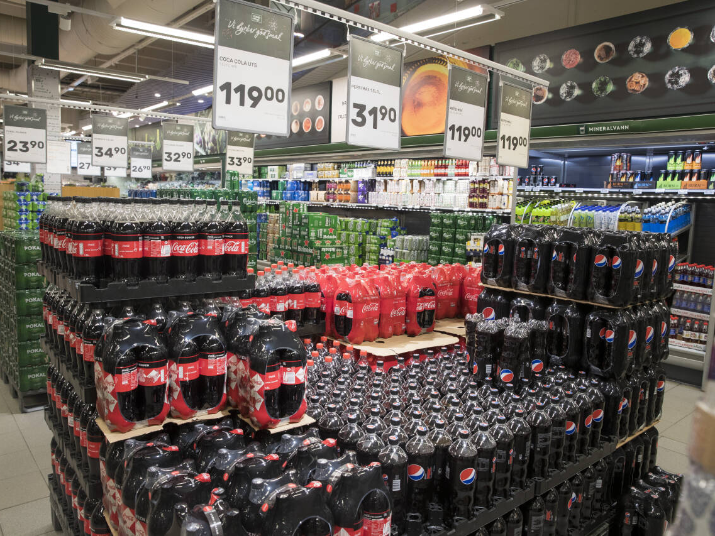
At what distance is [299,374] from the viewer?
7.30ft

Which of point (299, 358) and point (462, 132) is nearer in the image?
point (299, 358)

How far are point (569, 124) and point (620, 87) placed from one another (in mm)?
715

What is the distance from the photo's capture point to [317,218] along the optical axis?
7857mm

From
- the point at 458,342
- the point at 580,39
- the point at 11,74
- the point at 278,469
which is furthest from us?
the point at 11,74

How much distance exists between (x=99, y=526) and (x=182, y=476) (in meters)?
1.03

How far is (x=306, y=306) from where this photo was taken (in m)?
3.83

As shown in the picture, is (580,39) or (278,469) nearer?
(278,469)

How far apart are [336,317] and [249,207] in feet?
16.7

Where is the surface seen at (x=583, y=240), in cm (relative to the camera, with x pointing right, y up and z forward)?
(147, 18, 341)

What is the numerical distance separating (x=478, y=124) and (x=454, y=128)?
1.29ft

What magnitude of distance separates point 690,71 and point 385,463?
615 cm

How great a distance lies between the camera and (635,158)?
7.14m

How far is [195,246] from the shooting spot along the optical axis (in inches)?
103

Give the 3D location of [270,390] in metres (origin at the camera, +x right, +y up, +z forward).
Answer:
(-0.36, -0.51, 2.16)

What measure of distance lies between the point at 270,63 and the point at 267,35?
18 centimetres

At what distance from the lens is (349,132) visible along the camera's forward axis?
4132 mm

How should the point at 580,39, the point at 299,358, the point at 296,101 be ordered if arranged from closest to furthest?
the point at 299,358, the point at 580,39, the point at 296,101

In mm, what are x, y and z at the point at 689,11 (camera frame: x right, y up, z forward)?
(3762, 2908, 5975)

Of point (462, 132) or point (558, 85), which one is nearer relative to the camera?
point (462, 132)

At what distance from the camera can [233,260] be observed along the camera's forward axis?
2.77m

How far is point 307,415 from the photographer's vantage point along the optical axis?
2453 millimetres

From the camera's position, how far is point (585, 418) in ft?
10.0
